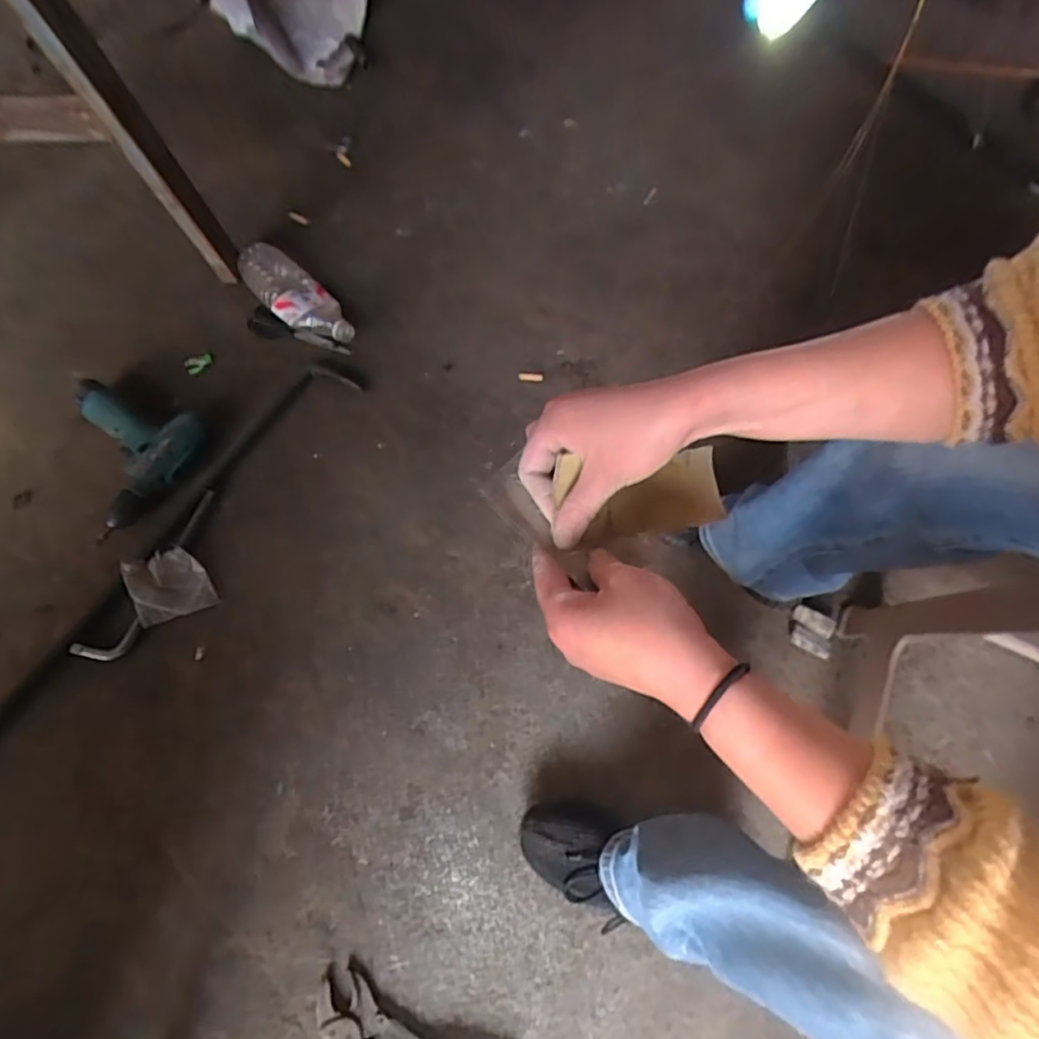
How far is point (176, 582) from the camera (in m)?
0.78
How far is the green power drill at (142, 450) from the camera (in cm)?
82.6
